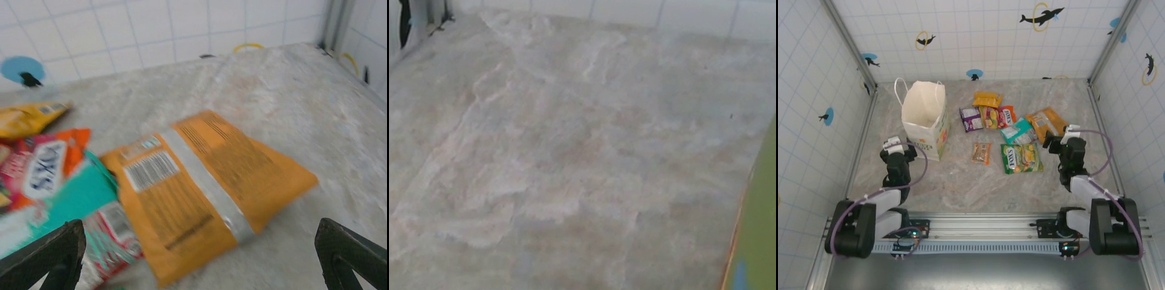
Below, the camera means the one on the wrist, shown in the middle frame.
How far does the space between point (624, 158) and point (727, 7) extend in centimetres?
26.8

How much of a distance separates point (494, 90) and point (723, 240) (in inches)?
8.44

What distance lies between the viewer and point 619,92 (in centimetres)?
40.6

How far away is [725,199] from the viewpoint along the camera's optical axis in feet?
1.014

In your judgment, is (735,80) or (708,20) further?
(708,20)

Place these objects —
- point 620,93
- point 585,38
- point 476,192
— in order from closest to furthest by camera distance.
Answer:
1. point 476,192
2. point 620,93
3. point 585,38

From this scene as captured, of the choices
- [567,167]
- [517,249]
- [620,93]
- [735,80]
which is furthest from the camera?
[735,80]

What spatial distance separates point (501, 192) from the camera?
29.4 cm

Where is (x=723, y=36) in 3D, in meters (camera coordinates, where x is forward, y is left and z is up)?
(0.513, -0.140, 0.110)

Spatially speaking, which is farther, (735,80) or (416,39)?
(416,39)

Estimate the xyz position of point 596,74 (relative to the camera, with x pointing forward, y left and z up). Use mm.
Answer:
(430, -11, 62)

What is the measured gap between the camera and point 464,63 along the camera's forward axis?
0.431 metres

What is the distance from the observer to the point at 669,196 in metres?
0.306

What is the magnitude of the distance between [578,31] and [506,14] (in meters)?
0.087

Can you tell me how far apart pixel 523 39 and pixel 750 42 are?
22.5 centimetres

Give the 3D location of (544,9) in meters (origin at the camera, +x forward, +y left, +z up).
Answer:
(0.557, 0.045, 0.158)

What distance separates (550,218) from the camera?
281 mm

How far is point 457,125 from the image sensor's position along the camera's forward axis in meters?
0.350

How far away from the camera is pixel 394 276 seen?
9.22 inches

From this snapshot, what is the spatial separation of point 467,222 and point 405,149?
88 mm

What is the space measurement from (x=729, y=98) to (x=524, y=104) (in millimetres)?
167

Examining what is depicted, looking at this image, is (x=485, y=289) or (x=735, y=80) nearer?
(x=485, y=289)

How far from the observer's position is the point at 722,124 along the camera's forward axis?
0.379m
